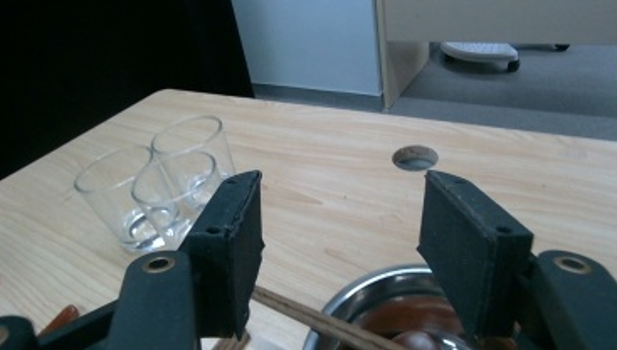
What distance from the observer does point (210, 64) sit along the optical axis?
65.01 inches

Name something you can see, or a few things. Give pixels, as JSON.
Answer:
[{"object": "chopstick", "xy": [335, 330]}]

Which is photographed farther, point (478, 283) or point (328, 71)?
point (328, 71)

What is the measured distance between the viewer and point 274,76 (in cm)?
188.3

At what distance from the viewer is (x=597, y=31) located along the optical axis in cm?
118.4

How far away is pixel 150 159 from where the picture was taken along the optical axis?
13.49 inches

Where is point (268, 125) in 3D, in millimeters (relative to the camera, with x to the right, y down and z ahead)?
(-58, -72, 531)

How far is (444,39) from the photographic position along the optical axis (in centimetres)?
141.9

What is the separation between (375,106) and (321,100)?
286 mm

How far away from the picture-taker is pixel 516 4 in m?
1.245

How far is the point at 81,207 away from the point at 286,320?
12.66 inches

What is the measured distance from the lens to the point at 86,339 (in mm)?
62

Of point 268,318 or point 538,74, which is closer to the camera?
point 268,318

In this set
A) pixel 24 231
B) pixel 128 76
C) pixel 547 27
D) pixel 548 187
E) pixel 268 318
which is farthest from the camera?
pixel 128 76

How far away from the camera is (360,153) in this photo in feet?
1.419

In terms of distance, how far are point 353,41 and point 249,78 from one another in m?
0.539

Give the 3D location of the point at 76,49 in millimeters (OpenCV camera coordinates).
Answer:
(-851, -460, 1336)

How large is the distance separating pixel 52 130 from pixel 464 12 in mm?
1570
